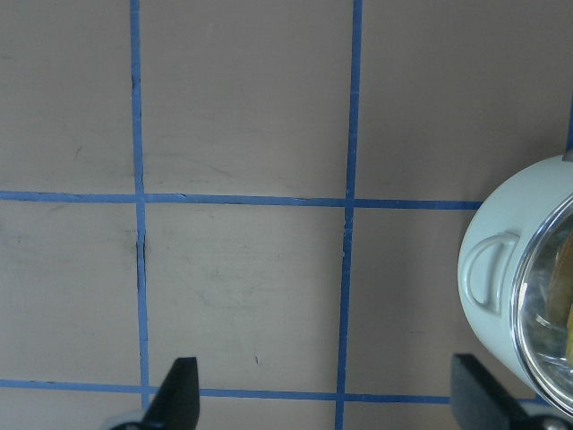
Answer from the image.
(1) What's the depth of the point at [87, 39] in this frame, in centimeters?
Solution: 45.1 cm, roughly.
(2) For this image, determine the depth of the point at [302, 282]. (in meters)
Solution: The camera is 0.484 m from the point at [302, 282].
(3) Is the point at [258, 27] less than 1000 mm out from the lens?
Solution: yes
